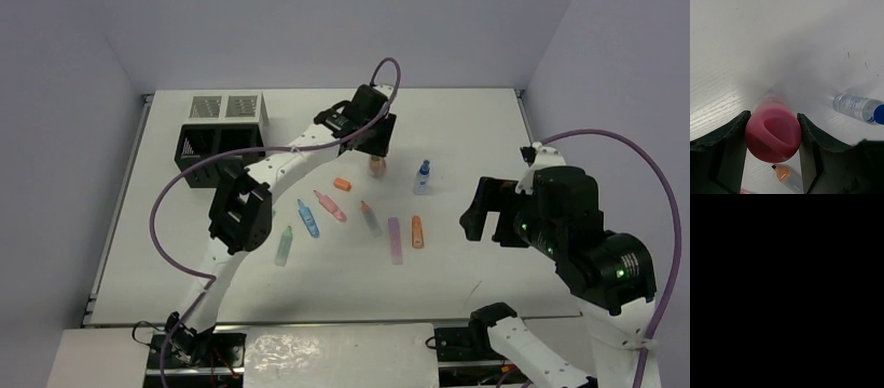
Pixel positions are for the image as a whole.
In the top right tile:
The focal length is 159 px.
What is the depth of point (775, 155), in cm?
11.2
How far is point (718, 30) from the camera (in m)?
0.227
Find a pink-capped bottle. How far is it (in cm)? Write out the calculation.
Pixel: (773, 133)
Edge pixels: (752, 113), (794, 154)
Size in pixels = √((794 − 752)² + (154 − 113)²) = 59 px
Real size ≈ 4.3 cm
Depth = focal length × real size ÷ size in pixels = 159 × 4.3 ÷ 59 = 11.6 cm
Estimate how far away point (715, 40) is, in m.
0.228
